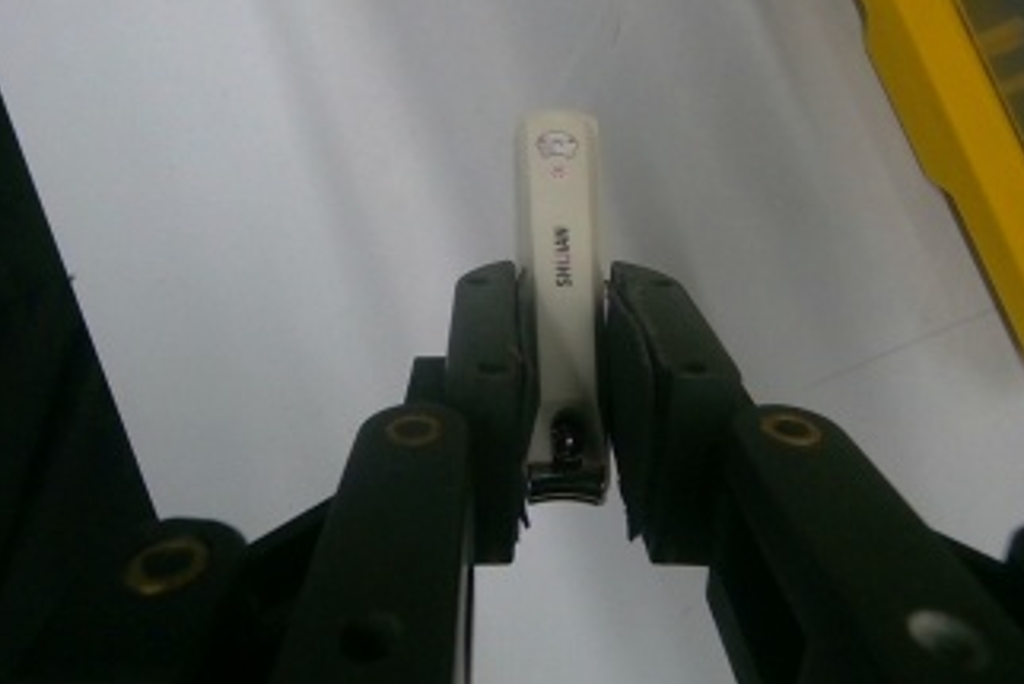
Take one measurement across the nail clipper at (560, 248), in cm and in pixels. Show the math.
Real span ≈ 5.6 cm
Endpoints: (555, 112), (570, 500)
Apparent span = √((570 - 555)² + (500 - 112)²) = 388 px
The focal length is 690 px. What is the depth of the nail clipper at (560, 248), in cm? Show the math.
Depth = focal length · real span / apparent span = 690 · 5.6 / 388 = 10.0 cm
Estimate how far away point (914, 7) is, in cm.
20.2
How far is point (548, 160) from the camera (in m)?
0.10
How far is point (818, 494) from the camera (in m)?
0.06
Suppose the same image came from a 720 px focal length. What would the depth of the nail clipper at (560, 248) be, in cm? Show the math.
Depth = focal length · real span / apparent span = 720 · 5.6 / 388 = 10.4 cm
